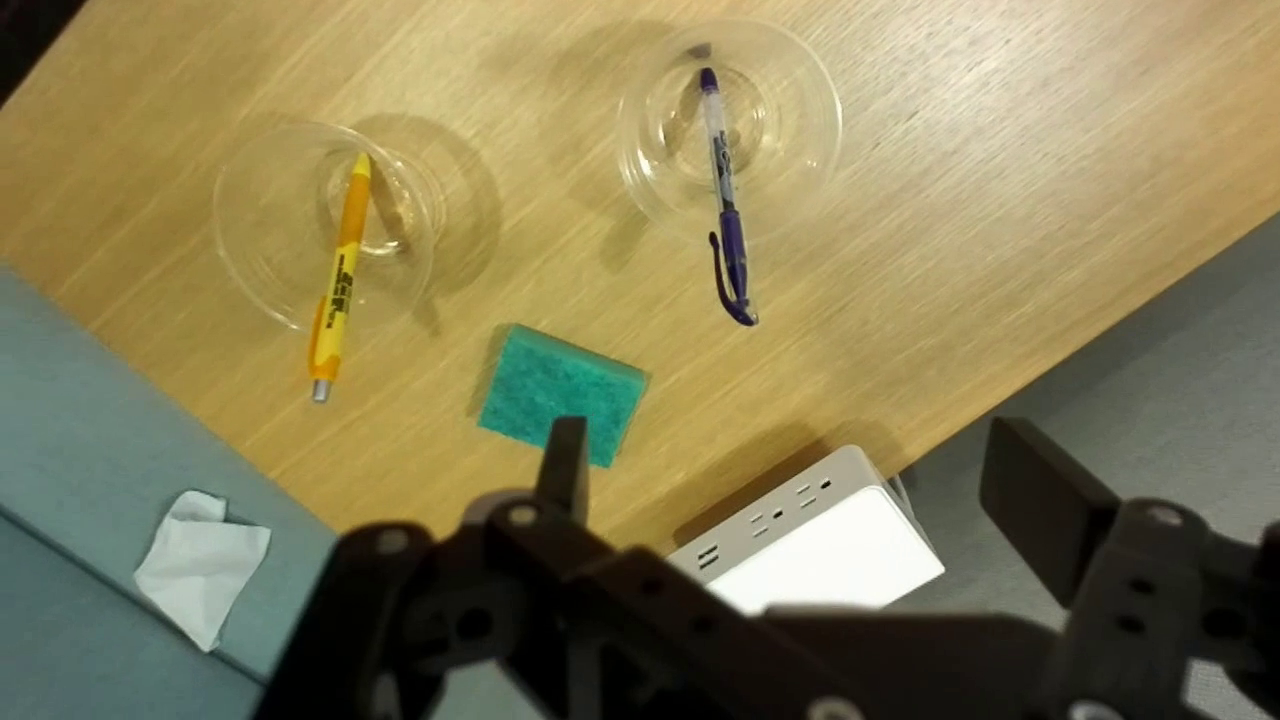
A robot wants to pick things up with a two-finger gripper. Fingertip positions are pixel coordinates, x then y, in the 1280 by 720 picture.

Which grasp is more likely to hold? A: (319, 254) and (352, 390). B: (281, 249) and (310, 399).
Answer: A

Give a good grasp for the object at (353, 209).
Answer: [[320, 224], [332, 402]]

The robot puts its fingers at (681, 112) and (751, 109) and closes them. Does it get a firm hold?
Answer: No

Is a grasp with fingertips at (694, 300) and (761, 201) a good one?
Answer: Yes

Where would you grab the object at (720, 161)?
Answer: [[693, 216], [758, 209]]

